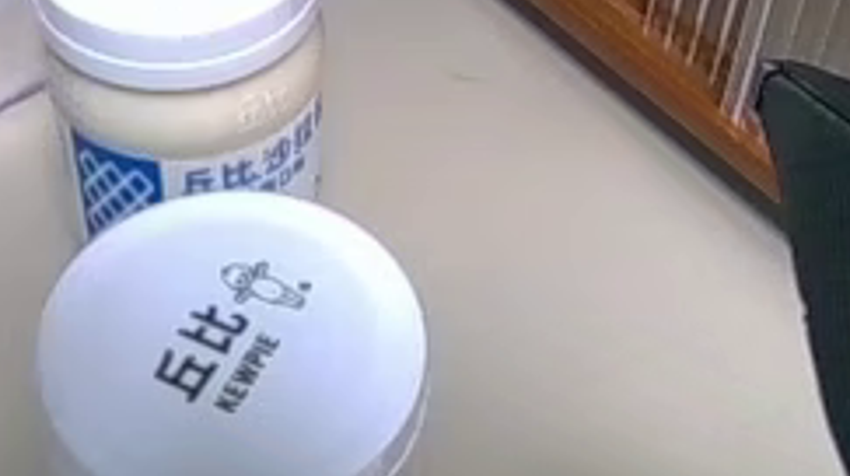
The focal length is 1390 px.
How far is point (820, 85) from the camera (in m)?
0.103
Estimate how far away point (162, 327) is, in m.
0.174
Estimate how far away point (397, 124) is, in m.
0.328
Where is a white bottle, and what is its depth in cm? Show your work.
Location: (232, 341)
Opposite edges: (54, 456), (418, 456)
Apparent size = 418 - 54 = 364 px
True size ≈ 4.4 cm
Distance from the camera = focal length × true size / apparent size = 1390 × 4.4 / 364 = 16.8 cm
